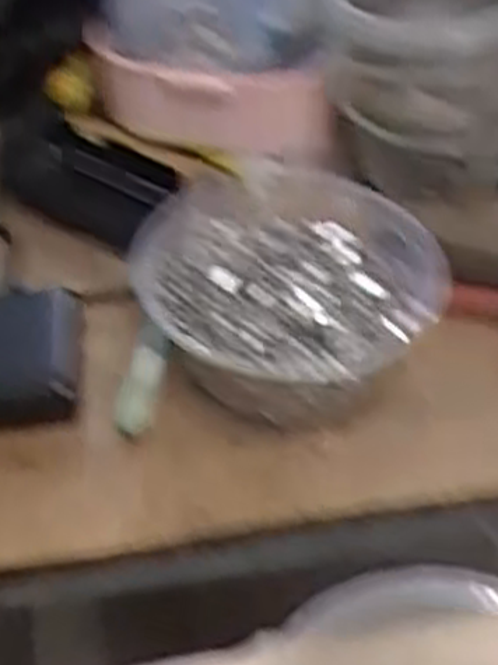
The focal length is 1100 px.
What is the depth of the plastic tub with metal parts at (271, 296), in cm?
53.1
